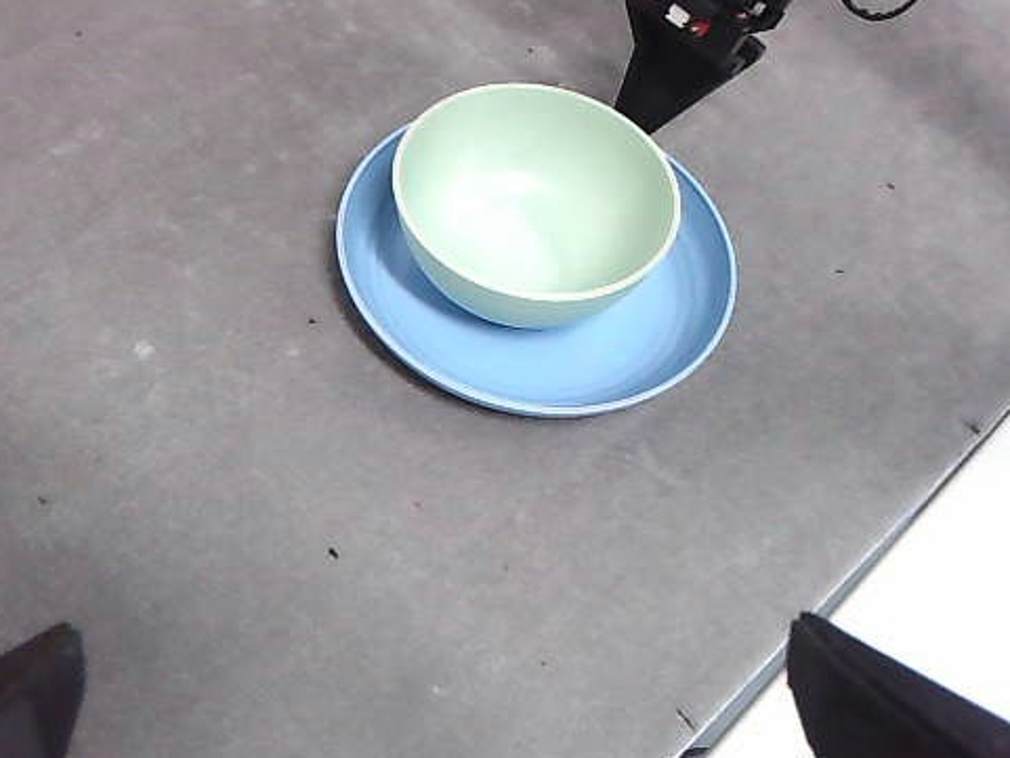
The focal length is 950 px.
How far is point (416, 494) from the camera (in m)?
0.419
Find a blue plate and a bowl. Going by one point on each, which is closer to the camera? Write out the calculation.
Blue plate: pixel (618, 358), depth ~ 46.0 cm
Bowl: pixel (538, 200), depth ~ 50.8 cm
Compare the depths: 46.0 < 50.8
Closer to the camera: blue plate
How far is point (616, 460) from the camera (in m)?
0.438
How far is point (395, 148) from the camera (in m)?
0.499
